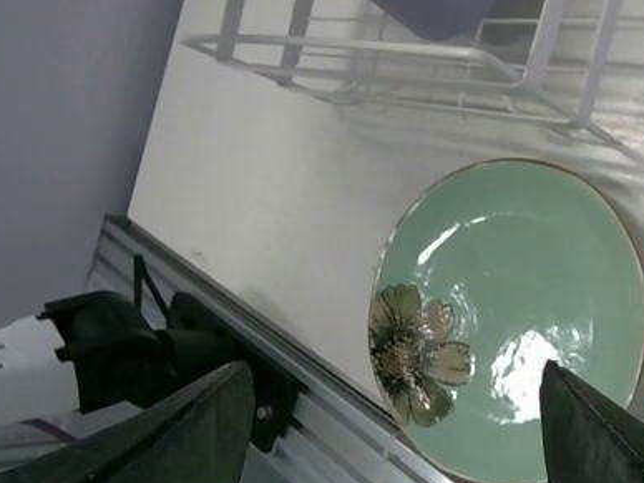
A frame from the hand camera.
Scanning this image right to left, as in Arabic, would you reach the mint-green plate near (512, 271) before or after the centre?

Before

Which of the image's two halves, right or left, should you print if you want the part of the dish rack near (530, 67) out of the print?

Left

